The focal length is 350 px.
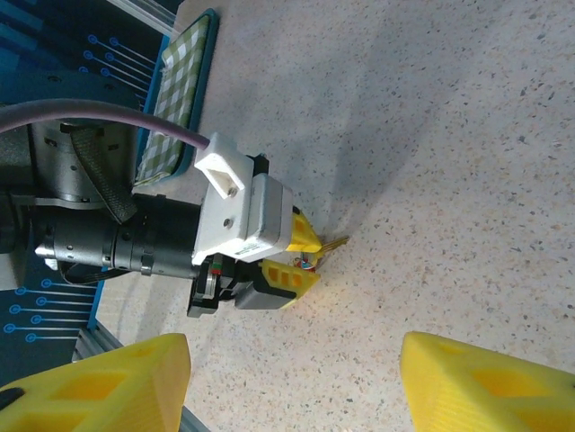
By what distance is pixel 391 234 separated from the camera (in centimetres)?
26.3

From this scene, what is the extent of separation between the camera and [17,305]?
67.9 cm

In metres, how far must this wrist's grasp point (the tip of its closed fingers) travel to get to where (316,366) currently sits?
0.210

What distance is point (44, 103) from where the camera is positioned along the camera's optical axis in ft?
0.472

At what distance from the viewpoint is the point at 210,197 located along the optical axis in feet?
0.723

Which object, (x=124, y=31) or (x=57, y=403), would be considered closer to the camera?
(x=57, y=403)

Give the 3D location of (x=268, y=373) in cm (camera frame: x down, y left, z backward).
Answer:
(14.0, 1.9, -32.1)

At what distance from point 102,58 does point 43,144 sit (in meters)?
0.716

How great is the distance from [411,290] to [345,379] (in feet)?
0.279

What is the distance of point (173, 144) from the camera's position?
1.908 ft

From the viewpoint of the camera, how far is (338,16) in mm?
368

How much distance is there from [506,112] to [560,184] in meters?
0.058

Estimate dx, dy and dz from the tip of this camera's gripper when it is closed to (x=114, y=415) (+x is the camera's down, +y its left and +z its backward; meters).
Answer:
(-0.002, 0.031, 0.035)

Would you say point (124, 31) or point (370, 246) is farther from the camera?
point (124, 31)

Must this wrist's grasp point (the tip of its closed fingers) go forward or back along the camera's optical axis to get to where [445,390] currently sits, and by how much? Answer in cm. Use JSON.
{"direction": "back", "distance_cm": 2.4}

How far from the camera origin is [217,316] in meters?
0.399

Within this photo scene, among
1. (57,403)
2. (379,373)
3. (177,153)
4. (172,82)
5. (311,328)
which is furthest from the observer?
(172,82)

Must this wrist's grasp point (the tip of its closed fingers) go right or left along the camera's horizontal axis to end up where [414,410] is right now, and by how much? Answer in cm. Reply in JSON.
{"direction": "right", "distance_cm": 3.0}

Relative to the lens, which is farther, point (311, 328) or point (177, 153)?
point (177, 153)

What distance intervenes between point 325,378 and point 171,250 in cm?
15.4

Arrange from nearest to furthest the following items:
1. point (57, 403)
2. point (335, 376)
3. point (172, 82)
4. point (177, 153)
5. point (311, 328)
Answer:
point (57, 403), point (335, 376), point (311, 328), point (177, 153), point (172, 82)

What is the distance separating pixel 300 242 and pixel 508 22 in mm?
211

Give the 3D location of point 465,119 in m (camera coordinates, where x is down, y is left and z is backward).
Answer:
(-0.069, -0.122, -0.241)

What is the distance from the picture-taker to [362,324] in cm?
26.3

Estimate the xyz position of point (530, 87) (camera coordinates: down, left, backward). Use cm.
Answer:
(-8.2, -15.0, -21.6)

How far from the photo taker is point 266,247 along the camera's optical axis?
193mm

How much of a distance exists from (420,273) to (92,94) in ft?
0.761
